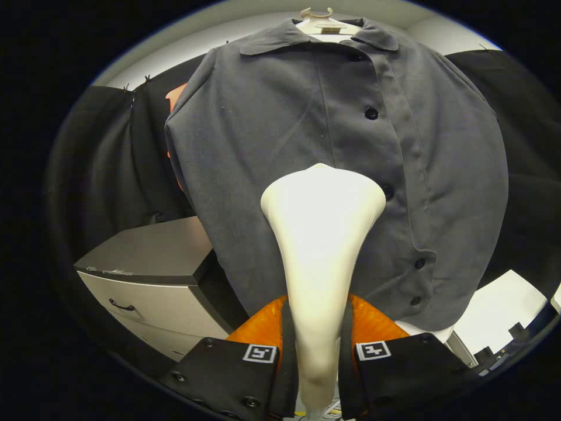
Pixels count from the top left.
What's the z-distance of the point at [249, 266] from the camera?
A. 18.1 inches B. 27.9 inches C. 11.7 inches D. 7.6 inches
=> D.
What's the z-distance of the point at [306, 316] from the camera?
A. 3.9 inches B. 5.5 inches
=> A.
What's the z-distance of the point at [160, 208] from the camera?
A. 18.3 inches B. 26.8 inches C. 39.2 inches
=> C.
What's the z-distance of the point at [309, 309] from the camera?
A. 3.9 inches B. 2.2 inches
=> A.
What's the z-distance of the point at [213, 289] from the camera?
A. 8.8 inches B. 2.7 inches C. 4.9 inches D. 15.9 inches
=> A.
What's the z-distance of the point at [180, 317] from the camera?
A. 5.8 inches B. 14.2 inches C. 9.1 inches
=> C.
